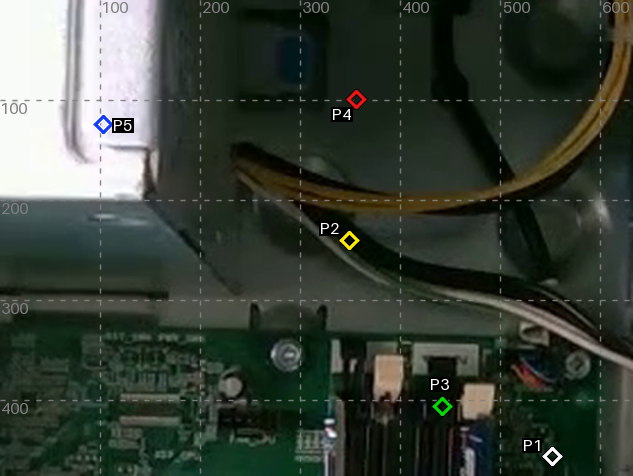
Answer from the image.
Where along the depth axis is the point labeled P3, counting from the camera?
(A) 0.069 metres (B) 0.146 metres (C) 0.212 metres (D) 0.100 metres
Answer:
(C)
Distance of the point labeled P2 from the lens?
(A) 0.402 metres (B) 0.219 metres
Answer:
(B)
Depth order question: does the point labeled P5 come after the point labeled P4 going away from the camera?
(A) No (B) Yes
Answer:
(A)
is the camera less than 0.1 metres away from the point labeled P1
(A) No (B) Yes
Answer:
(A)
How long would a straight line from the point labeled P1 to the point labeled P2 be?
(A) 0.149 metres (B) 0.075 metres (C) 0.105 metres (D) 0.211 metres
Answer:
(B)
